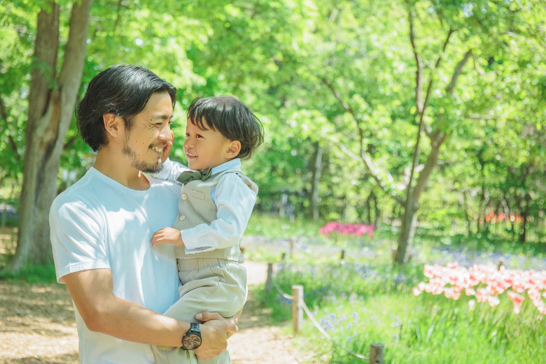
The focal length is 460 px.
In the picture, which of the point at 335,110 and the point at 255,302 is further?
the point at 335,110

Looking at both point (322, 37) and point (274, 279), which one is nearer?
point (274, 279)

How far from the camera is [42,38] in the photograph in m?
7.48

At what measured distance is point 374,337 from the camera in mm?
4469

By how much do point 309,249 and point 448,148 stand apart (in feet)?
13.7

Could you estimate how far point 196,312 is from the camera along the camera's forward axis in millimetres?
1739

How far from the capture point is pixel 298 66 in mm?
10008

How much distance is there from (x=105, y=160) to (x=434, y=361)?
3.21 metres

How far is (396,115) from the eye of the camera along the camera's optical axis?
14.1 meters

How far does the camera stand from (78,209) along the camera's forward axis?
1.52m

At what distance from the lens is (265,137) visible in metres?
16.0

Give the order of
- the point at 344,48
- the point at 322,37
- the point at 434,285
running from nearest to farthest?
the point at 434,285 → the point at 344,48 → the point at 322,37

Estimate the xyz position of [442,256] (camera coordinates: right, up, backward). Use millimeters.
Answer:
(3971, -1744, -10852)

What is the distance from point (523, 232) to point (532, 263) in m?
4.72

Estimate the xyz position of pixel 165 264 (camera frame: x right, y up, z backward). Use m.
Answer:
(-0.41, -0.32, -1.78)

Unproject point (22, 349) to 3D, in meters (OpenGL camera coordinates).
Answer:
(-2.59, -1.73, -4.79)

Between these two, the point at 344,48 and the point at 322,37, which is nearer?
the point at 344,48

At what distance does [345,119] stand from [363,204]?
9.38 meters

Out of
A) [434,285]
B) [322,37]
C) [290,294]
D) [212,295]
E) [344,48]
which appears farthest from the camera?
[322,37]

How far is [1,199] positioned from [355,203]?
13040 mm

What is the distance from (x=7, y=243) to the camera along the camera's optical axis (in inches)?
361

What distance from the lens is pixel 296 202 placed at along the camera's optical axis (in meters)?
22.0

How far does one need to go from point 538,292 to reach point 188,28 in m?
8.01
